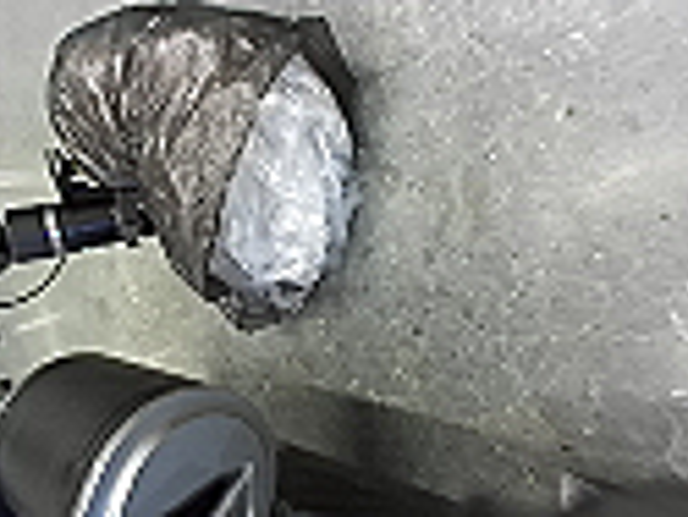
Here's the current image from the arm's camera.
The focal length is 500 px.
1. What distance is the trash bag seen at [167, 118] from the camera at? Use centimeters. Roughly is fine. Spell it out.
Forty-two centimetres
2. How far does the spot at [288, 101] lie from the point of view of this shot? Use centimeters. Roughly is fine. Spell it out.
Forty-two centimetres
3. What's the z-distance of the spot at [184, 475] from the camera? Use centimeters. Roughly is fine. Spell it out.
Twenty-nine centimetres
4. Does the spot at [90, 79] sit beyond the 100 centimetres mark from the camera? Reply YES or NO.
NO
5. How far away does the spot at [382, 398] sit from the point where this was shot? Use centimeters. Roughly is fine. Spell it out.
Fifty-three centimetres
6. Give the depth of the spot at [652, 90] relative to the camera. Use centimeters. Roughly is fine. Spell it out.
Thirty-three centimetres
